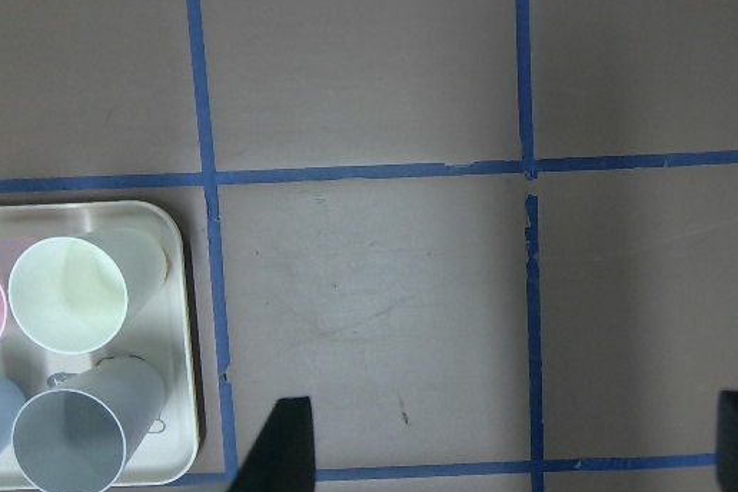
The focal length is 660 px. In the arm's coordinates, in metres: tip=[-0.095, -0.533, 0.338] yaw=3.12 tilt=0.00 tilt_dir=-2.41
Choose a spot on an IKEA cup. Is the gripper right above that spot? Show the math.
IKEA cup: at (76, 288)
Going straight down, the gripper lands at: (475, 199)
Offset right in the picture ≈ -0.289 m
Offset up in the picture ≈ -0.057 m
Picture right, in the arm's axes = (cos(yaw), sin(yaw)) = (cos(3.12), sin(3.12)) = (-1.000, 0.022)
Picture up, in the arm's axes = (-sin(yaw), cos(yaw)) = (-0.022, -1.000)
Move = offset right × picture right + offset up × picture up = -0.289 × (-1.000, 0.022) + (-0.057) × (-0.022, -1.000) = (0.290, 0.051) m
Target = tip + move = (-0.095, -0.533) + (0.290, 0.051) = (0.195, -0.482) m
Length of the move = √(0.290² + 0.051²) = 0.294 m
Lined up (within 0.02 m)? 0.294 ≥ 0.02, so no
